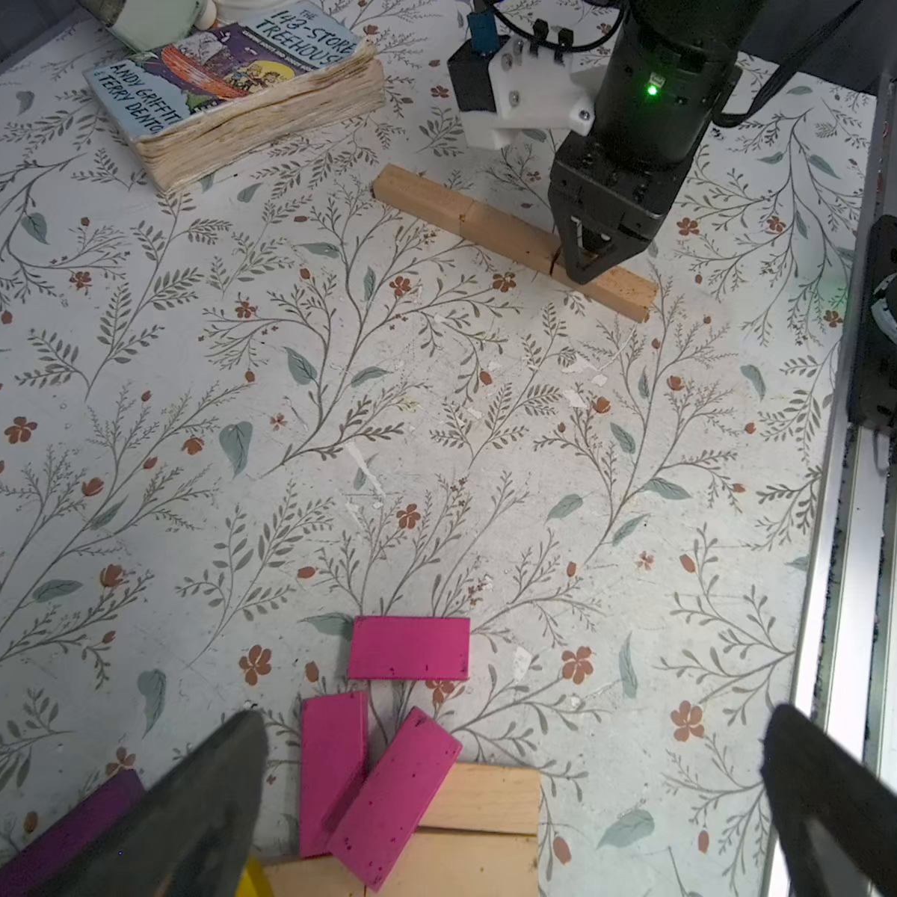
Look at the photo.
If a robot misplaced the tan block located at 489,798 onto the purple block located at 41,861's location, which direction in the image fixes it, right or left?
1) left
2) right
Answer:
2
To give the purple block located at 41,861 more sideways clearance from the tan block located at 489,798, which way should the purple block located at 41,861 be slid in the image, right or left?
1) right
2) left
Answer:
2
